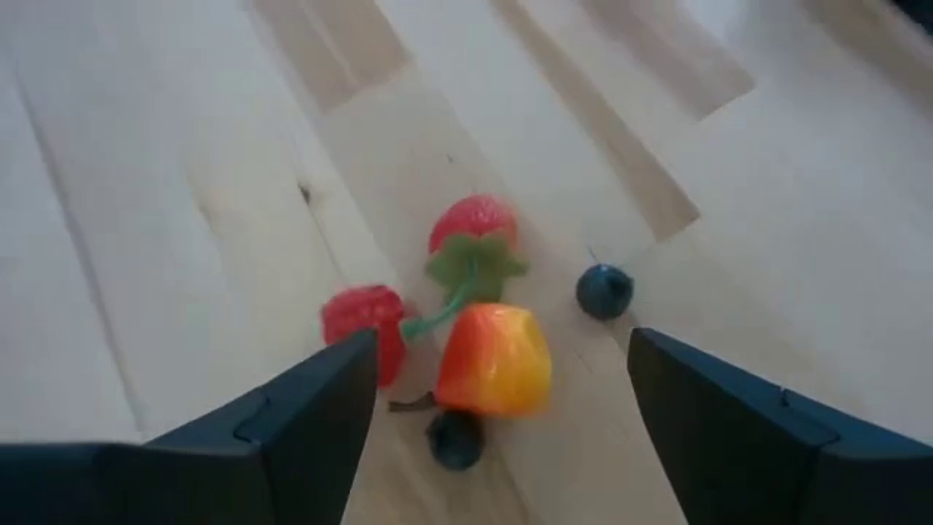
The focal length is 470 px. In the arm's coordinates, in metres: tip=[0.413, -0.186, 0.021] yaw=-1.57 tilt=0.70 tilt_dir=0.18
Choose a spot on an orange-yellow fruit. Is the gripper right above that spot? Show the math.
Orange-yellow fruit: pixel (496, 358)
Going straight down, the gripper lands at: (513, 349)
Gap right in the picture ≈ -0.004 m
Gap up in the picture ≈ -0.002 m
Picture right, in the arm's axes = (cos(yaw), sin(yaw)) = (cos(-1.57), sin(-1.57)) = (0.001, -1.000)
Picture up, in the arm's axes = (-sin(yaw), cos(yaw)) = (1.000, 0.001)
Move = gap right × picture right + gap up × picture up = -0.004 × (0.001, -1.000) + (-0.002) × (1.000, 0.001) = (-0.002, 0.004) m
New position = tip + move = (0.413, -0.186) + (-0.002, 0.004) = (0.411, -0.182) m
Length of the move = √((-0.002)² + 0.004²) = 0.004 m
Lined up (within 0.02 m)? 0.004 < 0.02, so yes
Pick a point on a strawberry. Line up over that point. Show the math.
Strawberry: pixel (474, 226)
Going straight down, the gripper lands at: (513, 349)
Gap right in the picture ≈ -0.009 m
Gap up in the picture ≈ 0.034 m
Picture right, in the arm's axes = (cos(yaw), sin(yaw)) = (cos(-1.57), sin(-1.57)) = (0.001, -1.000)
Picture up, in the arm's axes = (-sin(yaw), cos(yaw)) = (1.000, 0.001)
Move = gap right × picture right + gap up × picture up = -0.009 × (0.001, -1.000) + 0.034 × (1.000, 0.001) = (0.034, 0.009) m
New position = tip + move = (0.413, -0.186) + (0.034, 0.009) = (0.447, -0.177) m
Length of the move = √(0.034² + 0.009²) = 0.035 m
Lined up already (within 0.02 m)? 0.035 ≥ 0.02, so no
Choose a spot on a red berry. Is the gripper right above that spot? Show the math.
Red berry: pixel (365, 315)
Going straight down, the gripper lands at: (513, 349)
Gap right in the picture ≈ -0.038 m
Gap up in the picture ≈ 0.010 m
Picture right, in the arm's axes = (cos(yaw), sin(yaw)) = (cos(-1.57), sin(-1.57)) = (0.001, -1.000)
Picture up, in the arm's axes = (-sin(yaw), cos(yaw)) = (1.000, 0.001)
Move = gap right × picture right + gap up × picture up = -0.038 × (0.001, -1.000) + 0.010 × (1.000, 0.001) = (0.010, 0.038) m
New position = tip + move = (0.413, -0.186) + (0.010, 0.038) = (0.423, -0.148) m
Length of the move = √(0.010² + 0.038²) = 0.039 m
Lined up (within 0.02 m)? 0.039 ≥ 0.02, so no
